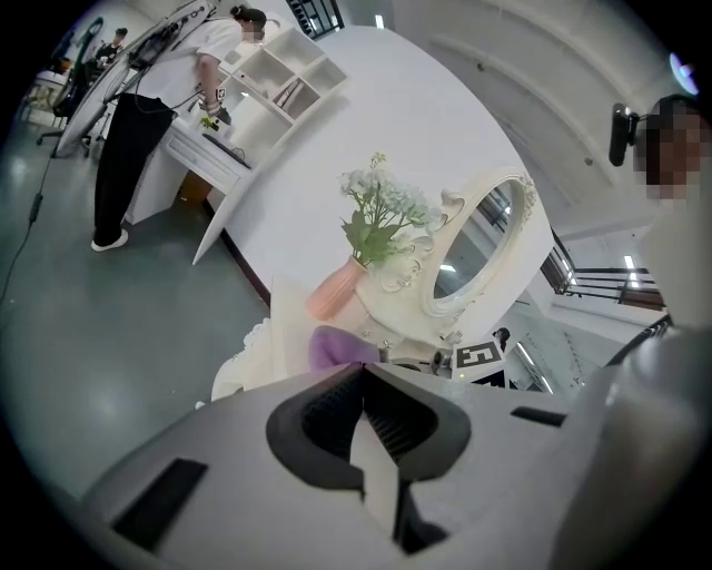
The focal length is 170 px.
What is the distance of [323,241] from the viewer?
50.14 inches

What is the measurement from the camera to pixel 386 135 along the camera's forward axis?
1.126 metres

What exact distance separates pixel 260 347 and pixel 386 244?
29.7 cm

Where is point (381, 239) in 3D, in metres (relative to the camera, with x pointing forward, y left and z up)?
(0.238, -0.033, 0.061)

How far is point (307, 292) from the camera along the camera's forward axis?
0.349m

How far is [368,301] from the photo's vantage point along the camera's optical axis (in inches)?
12.01

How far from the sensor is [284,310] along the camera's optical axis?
10.06 inches

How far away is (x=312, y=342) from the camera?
0.753ft

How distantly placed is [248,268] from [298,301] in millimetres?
1383

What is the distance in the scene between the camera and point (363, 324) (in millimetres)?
300

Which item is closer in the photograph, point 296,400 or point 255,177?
point 296,400

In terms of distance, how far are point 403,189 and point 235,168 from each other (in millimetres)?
1243

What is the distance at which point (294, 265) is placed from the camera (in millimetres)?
1328

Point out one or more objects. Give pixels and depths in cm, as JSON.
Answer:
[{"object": "cloth", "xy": [330, 349], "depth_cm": 21.9}]

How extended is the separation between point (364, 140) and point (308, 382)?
1.637 meters

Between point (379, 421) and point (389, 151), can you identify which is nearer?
point (379, 421)

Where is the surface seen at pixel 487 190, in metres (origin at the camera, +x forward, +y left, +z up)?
(0.361, -0.358, 0.252)

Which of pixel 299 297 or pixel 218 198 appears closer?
pixel 299 297
